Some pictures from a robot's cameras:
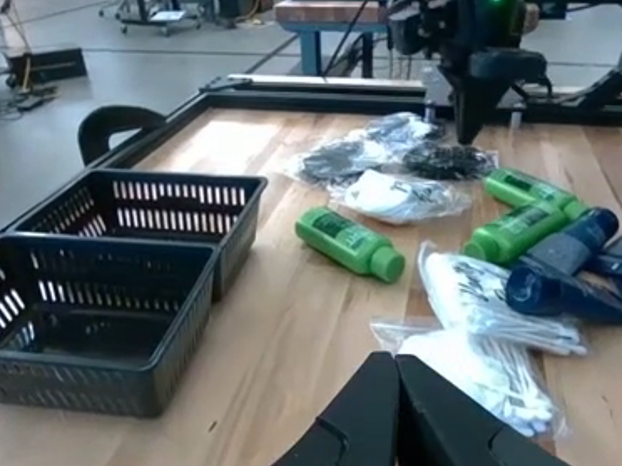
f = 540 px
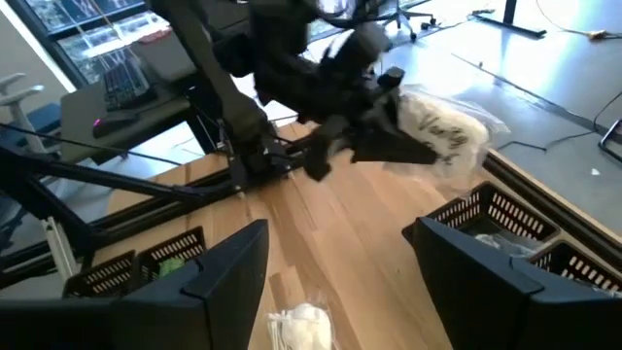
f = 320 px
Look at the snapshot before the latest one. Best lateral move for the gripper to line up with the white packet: right.
